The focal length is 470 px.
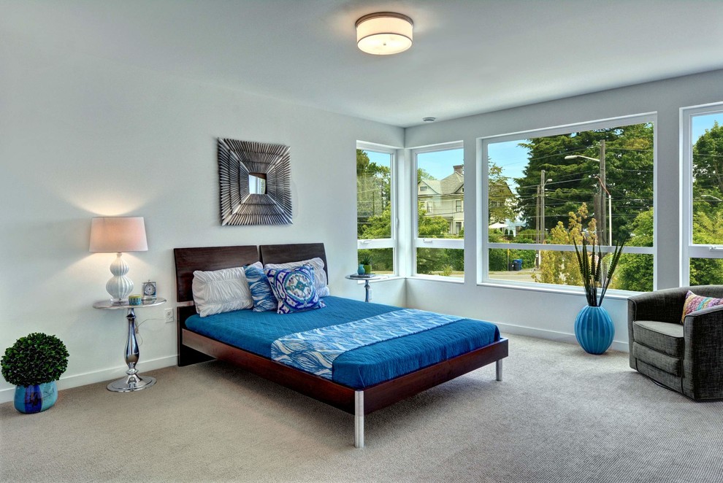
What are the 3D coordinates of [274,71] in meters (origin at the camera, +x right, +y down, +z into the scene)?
(-0.72, -1.42, 3.93)

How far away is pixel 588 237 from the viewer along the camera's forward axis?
4.90 metres

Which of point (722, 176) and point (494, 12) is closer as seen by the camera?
point (494, 12)

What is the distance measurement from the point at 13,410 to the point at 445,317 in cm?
314

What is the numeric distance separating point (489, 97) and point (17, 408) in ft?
15.5

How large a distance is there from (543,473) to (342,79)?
335cm

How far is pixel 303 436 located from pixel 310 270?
1.91 m

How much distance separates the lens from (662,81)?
4230mm

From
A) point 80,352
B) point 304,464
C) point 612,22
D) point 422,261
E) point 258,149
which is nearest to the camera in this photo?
point 304,464

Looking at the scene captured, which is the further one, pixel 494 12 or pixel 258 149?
pixel 258 149

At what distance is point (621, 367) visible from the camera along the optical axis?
13.1ft

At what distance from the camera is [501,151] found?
560 cm

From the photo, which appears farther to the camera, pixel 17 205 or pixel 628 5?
pixel 17 205

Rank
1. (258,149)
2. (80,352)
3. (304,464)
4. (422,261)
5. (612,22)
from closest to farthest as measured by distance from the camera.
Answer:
(304,464), (612,22), (80,352), (258,149), (422,261)

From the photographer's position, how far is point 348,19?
2914 millimetres

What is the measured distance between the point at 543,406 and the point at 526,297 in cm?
220

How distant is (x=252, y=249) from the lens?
4723 millimetres

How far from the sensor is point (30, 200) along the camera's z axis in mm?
3432

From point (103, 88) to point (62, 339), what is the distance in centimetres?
199

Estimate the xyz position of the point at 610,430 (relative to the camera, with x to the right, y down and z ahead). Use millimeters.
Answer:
(1484, 1128, 2799)

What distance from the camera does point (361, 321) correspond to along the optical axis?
3.71 metres

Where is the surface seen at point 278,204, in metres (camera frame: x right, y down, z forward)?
(-0.87, -0.39, 4.96)

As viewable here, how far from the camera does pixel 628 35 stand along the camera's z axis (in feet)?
10.5
